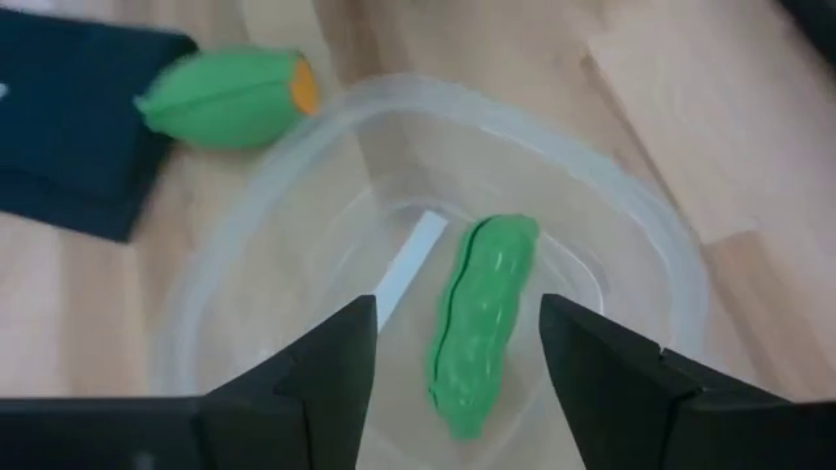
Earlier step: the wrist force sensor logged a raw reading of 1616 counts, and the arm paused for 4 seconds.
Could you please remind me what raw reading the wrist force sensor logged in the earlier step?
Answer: The wrist force sensor logged a raw reading of 1616 counts.
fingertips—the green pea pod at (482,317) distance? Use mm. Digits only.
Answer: 50
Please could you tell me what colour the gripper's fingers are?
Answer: The gripper's fingers are black.
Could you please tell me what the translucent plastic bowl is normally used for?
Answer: It is normally used for holding food or other small items.
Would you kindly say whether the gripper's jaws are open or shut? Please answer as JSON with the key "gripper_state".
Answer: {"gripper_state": "open"}
